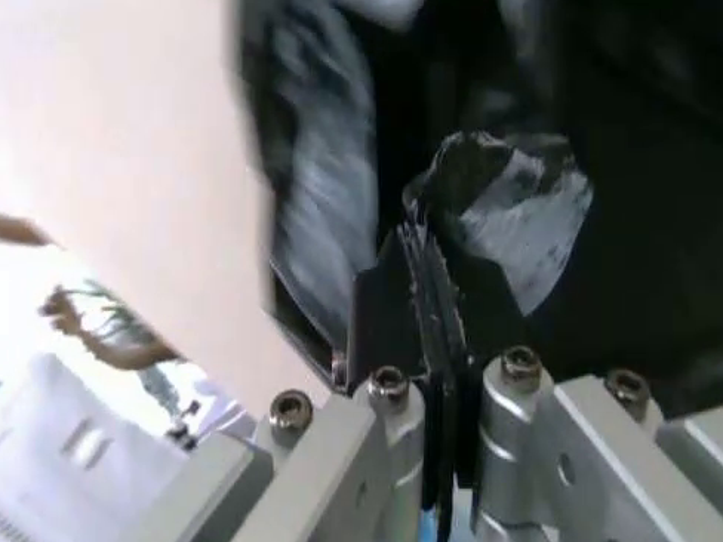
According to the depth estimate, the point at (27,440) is 103.2 cm from the camera.
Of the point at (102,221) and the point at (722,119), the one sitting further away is the point at (102,221).
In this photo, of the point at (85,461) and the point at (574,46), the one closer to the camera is the point at (574,46).
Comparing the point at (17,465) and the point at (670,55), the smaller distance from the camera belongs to the point at (670,55).
